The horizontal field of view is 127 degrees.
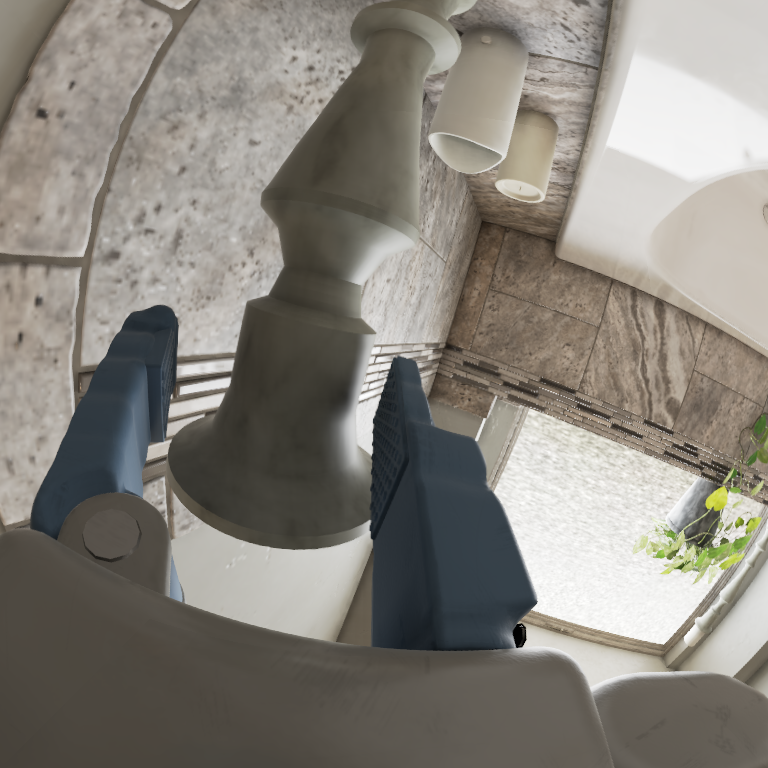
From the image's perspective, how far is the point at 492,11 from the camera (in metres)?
0.17

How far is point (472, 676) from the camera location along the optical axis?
28 millimetres

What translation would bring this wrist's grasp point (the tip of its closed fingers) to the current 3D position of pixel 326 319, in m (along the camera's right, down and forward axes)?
(-0.019, -0.024, -0.027)

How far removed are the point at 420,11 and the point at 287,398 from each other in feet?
0.55

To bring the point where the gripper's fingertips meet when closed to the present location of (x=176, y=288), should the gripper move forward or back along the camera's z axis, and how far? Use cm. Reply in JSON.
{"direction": "forward", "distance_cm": 4.7}

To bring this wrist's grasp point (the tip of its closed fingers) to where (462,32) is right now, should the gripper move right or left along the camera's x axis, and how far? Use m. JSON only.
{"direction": "right", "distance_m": 0.082}

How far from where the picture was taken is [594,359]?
0.84m

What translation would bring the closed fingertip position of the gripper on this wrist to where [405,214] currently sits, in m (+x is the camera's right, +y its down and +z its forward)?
(0.009, -0.060, -0.035)

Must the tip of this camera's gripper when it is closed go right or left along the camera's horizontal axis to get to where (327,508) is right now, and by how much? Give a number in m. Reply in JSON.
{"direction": "left", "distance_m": 0.020}

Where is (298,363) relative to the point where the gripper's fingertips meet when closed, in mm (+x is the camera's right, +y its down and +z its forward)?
(-28, -9, -29)

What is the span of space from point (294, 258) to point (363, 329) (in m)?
0.04

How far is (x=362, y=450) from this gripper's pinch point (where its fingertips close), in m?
0.05

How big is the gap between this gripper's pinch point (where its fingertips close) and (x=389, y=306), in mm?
399

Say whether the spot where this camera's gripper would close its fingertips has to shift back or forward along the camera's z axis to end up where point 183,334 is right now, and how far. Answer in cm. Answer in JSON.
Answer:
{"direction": "forward", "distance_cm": 6.6}

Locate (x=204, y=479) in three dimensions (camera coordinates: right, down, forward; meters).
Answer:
(-0.067, 0.036, 0.114)

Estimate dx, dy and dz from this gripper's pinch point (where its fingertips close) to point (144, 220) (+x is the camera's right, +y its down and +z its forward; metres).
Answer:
(-0.136, -0.095, 0.005)

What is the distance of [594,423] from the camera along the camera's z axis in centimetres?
85.7

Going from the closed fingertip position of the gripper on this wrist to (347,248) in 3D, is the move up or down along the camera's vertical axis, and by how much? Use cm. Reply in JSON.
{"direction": "up", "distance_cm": 4.9}

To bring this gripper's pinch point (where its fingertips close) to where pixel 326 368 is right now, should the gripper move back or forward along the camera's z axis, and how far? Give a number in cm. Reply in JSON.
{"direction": "back", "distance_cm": 2.5}

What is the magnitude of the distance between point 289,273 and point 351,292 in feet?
0.08
